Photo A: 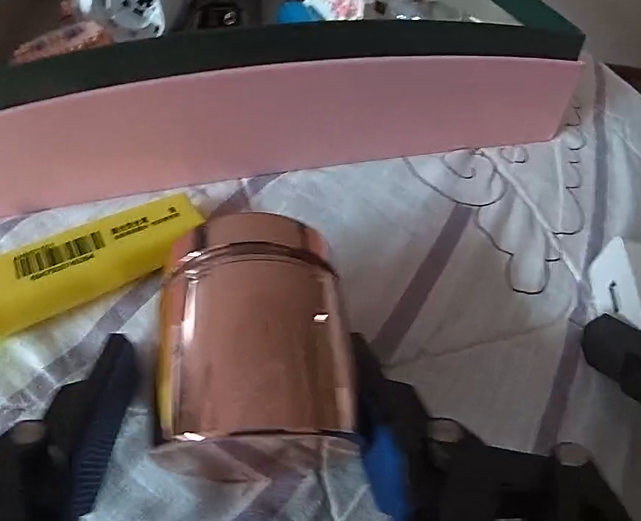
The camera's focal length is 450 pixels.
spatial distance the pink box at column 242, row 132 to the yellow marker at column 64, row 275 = 3 inches.
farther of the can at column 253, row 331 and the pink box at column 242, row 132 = The pink box.
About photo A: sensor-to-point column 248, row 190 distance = 6 inches.
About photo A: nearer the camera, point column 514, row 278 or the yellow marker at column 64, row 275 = The yellow marker at column 64, row 275.
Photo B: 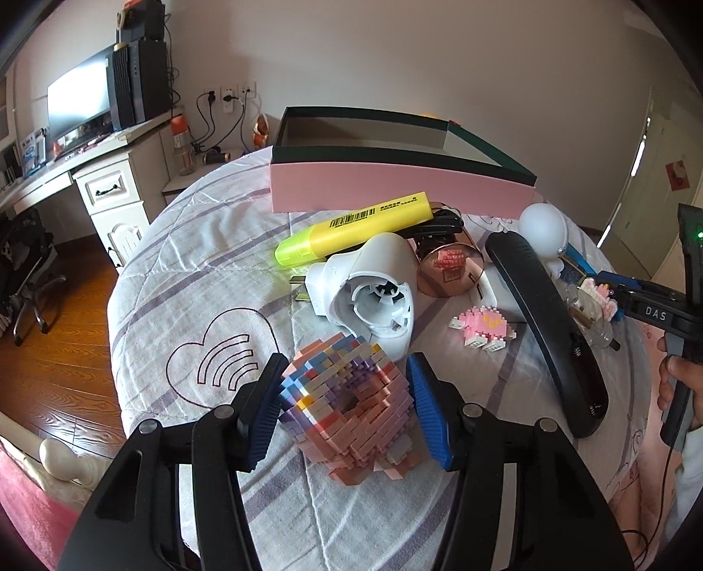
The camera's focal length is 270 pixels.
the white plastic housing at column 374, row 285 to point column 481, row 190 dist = 8 inches.
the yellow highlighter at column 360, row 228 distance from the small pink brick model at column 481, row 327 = 3 inches.
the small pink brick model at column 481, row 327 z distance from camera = 5 inches.
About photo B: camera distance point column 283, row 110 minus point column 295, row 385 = 38 inches.
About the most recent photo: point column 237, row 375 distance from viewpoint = 5 inches.
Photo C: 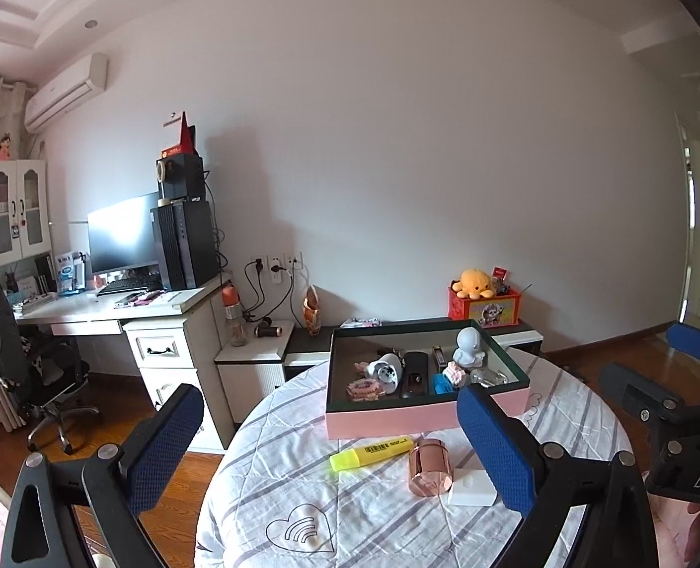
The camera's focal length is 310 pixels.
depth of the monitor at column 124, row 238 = 50 inches.
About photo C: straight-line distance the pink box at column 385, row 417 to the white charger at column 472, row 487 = 6 inches.
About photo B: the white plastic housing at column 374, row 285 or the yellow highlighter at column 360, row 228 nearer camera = The white plastic housing.
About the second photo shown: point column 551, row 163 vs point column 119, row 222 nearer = Point column 119, row 222.
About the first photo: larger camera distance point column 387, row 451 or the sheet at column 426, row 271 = The sheet at column 426, row 271.
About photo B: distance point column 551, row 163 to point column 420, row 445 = 88 inches.
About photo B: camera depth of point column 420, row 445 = 4 inches.
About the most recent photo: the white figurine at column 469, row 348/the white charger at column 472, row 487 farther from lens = The white figurine.
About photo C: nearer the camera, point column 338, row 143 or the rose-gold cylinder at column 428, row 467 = The rose-gold cylinder at column 428, row 467.
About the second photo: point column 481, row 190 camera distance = 9 inches.
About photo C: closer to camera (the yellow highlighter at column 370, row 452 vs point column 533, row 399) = The yellow highlighter at column 370, row 452.
